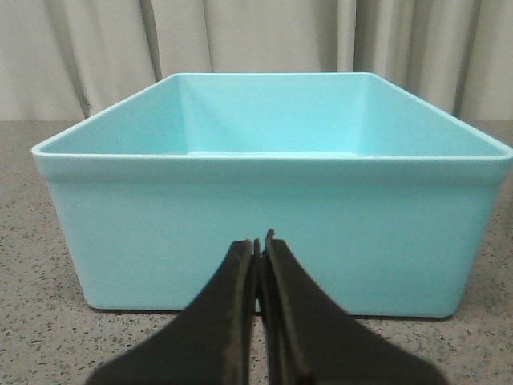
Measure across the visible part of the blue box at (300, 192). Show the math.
Real span ≈ 21.7 cm
Opposite edges: (50, 186), (495, 197)
Span in the image = √((495 − 50)² + (197 − 186)²) = 445 px
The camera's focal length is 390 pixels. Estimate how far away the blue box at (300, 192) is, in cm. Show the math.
Distance = focal length × real span ÷ span in the image = 390 × 21.7 ÷ 445 = 19.0 cm
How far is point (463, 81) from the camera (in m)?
0.681
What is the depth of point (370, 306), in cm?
22.1
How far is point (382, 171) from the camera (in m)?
0.183
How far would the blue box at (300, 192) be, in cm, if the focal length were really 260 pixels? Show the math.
Distance = focal length × real span ÷ span in the image = 260 × 21.7 ÷ 445 = 12.7 cm
